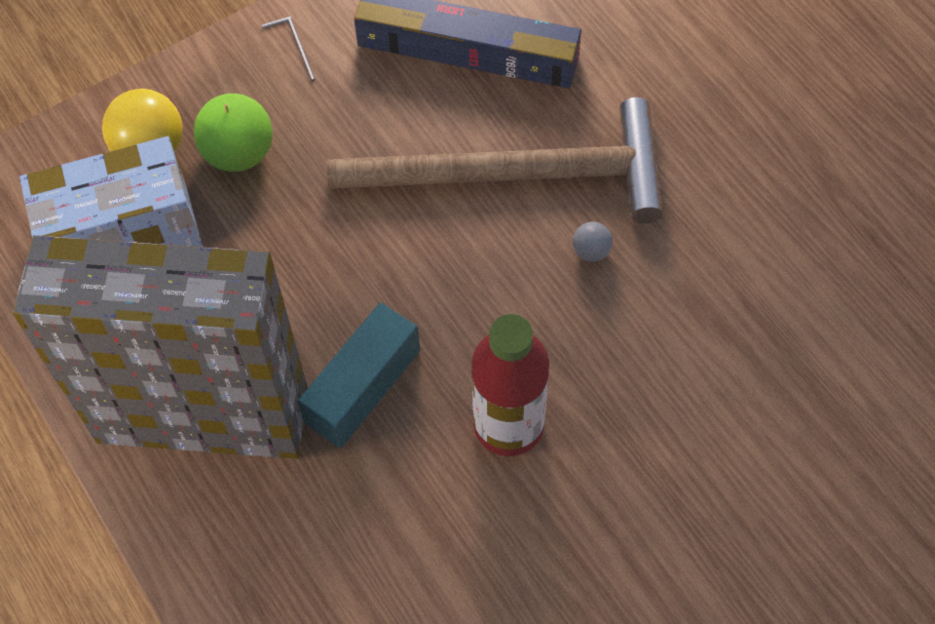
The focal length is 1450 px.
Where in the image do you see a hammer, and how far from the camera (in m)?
(526, 165), 1.221 m

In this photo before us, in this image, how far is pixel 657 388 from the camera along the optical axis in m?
1.152

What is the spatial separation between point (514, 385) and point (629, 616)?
0.198 metres

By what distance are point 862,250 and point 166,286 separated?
1.926ft

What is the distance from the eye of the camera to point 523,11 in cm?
132.5

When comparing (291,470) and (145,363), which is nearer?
(145,363)

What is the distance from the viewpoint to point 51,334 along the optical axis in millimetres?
963

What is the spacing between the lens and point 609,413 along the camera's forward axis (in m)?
1.143

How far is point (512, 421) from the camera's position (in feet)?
3.496

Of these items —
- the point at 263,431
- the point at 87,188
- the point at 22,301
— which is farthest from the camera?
the point at 87,188

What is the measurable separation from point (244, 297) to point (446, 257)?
11.78 inches

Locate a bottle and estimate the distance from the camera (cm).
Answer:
[509, 387], 102.2 cm

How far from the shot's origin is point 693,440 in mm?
1131

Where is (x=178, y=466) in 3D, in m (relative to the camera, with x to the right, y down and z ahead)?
(-0.225, 0.120, 1.128)

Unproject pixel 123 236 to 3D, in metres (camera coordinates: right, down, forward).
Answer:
(-0.276, -0.061, 1.163)

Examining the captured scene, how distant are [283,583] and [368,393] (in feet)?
0.513

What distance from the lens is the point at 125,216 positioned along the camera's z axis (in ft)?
3.748

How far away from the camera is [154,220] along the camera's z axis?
1157 mm

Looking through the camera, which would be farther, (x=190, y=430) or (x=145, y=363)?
(x=190, y=430)
